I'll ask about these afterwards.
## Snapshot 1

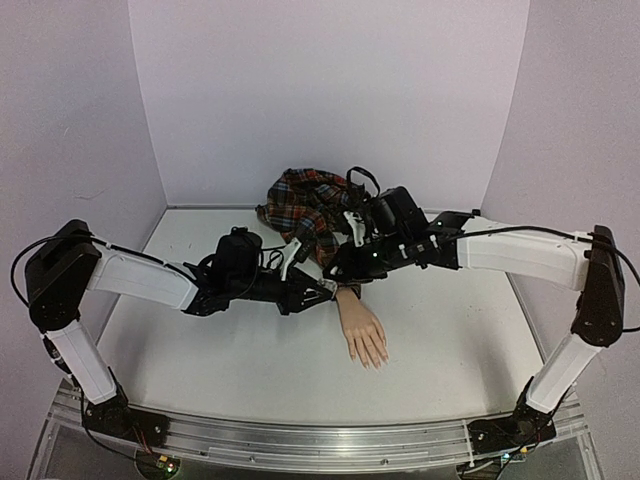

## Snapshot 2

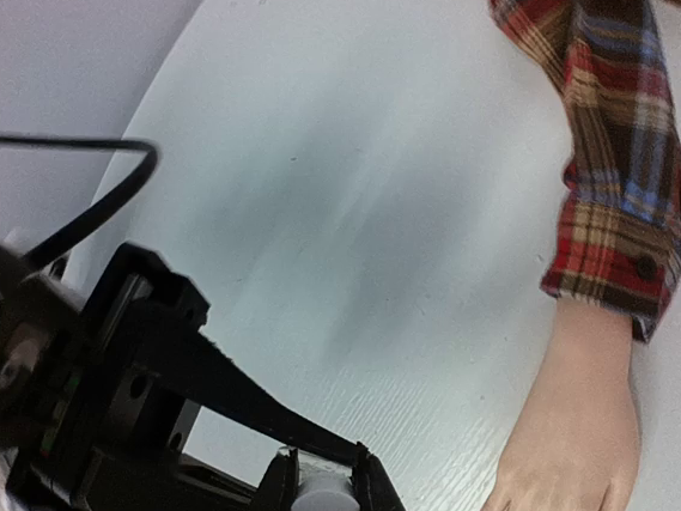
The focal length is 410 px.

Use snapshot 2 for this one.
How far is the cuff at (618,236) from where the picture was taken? Around 18.0 centimeters.
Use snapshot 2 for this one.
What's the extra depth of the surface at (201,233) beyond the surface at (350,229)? It's 7.9 centimeters farther away.
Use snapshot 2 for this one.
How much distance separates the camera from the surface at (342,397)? It's 28.9 centimeters away.
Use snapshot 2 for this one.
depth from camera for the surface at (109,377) Maybe 10.5 centimeters.
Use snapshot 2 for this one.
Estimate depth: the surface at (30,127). It's 43.3 centimeters away.
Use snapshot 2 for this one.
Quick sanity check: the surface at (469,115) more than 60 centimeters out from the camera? no
